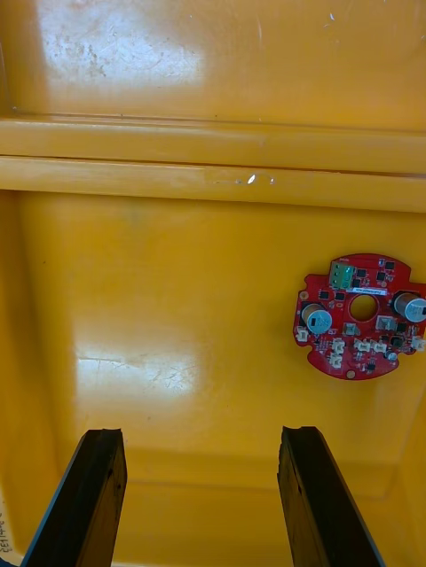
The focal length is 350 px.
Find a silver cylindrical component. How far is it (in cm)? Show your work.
Location: (317, 320)
Opposite edges: (305, 307), (327, 330)
Size in pixels = √((327 - 305)² + (330 - 307)²) = 32 px
Real size ≈ 2.1 cm
Depth = focal length · real size / size in pixels = 350 · 2.1 / 32 = 23.0 cm
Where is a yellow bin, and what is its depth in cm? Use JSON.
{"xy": [160, 213], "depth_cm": 22.9}
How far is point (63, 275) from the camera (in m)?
0.249
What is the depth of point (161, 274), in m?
0.245
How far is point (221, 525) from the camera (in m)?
0.299
